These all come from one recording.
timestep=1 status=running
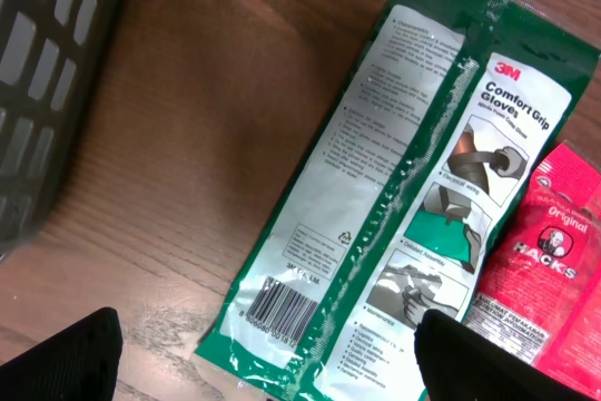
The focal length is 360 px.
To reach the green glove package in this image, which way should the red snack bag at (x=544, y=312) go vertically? up
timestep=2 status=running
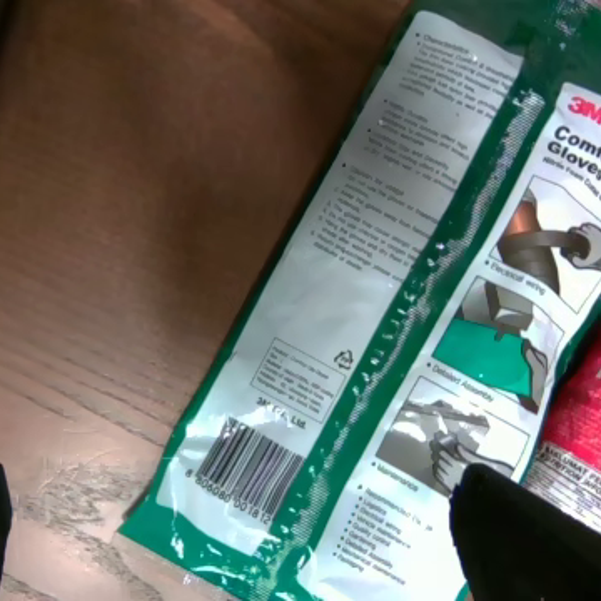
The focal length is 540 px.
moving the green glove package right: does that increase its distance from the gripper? yep
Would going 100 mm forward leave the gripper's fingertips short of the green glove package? yep
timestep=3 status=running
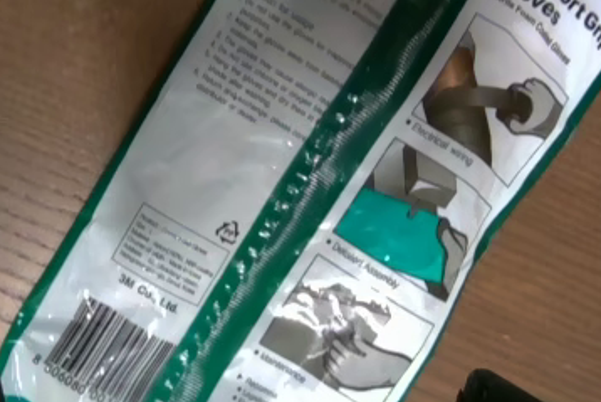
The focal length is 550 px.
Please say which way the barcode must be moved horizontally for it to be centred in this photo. right
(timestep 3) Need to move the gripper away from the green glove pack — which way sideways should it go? left
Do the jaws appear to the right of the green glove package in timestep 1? nope
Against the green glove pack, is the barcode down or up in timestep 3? down
